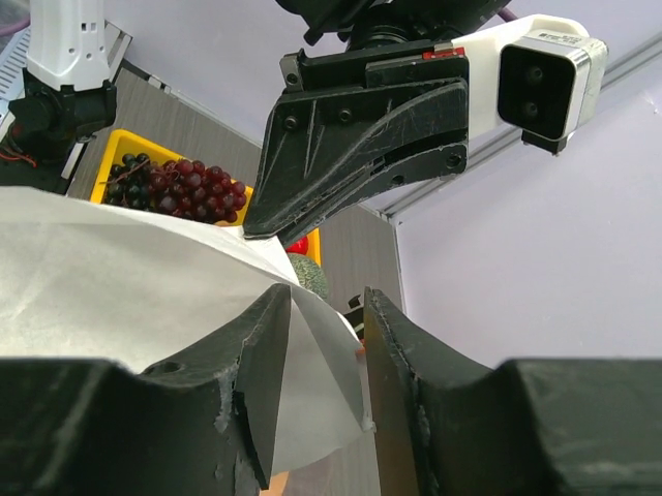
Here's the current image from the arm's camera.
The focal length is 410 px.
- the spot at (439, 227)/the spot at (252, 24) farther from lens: the spot at (439, 227)
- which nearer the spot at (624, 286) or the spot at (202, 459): the spot at (202, 459)
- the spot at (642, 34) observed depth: 73.0 centimeters
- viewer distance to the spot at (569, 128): 19.7 centimeters
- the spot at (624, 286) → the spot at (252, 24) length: 77.3 centimeters
